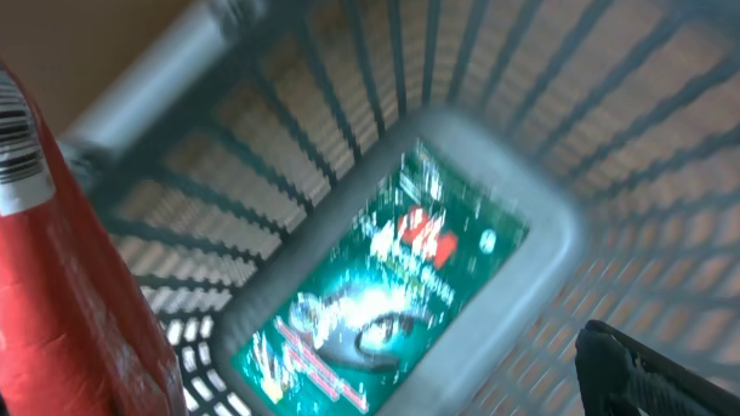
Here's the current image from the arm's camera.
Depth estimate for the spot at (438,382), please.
That's 366mm.
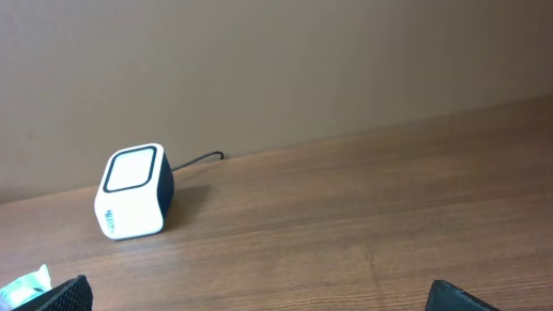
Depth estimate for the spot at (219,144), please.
That's 624mm.
